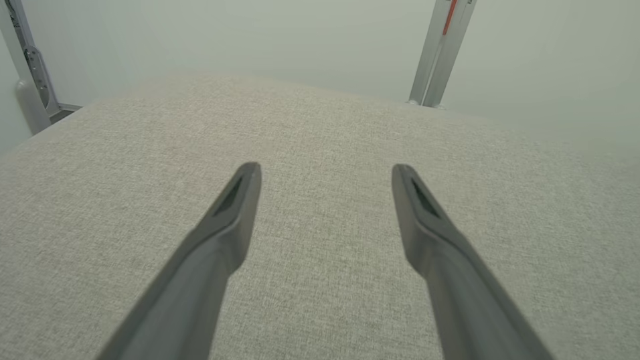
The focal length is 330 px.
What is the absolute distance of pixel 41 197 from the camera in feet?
0.813

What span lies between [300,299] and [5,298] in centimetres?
17.6

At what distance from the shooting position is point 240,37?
2.398 ft

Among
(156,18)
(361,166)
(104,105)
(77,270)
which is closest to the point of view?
(77,270)

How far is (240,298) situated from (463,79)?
2.325 ft

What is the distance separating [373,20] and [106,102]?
0.533 meters

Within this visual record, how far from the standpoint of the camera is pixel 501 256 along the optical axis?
238mm

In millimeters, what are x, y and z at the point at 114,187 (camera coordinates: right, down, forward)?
(-166, 6, 260)

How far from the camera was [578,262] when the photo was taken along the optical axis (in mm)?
240

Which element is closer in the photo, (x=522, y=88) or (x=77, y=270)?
(x=77, y=270)

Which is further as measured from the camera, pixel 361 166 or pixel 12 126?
pixel 12 126

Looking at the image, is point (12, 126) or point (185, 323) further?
point (12, 126)

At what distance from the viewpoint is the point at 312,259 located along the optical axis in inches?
8.81

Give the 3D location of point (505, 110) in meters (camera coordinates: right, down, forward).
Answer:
(0.437, -0.165, 0.745)

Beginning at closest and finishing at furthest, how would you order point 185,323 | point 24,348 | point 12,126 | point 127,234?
point 185,323 < point 24,348 < point 127,234 < point 12,126

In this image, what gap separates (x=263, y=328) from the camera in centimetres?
18.9

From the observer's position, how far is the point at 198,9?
703 mm

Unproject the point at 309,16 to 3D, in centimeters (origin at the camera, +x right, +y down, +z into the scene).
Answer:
(-2.0, -35.9, 68.3)

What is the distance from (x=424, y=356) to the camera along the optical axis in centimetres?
18.6

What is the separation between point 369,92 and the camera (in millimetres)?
767

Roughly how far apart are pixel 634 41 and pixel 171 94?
0.873 metres

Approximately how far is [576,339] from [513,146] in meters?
0.227

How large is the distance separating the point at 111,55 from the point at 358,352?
3.047 ft
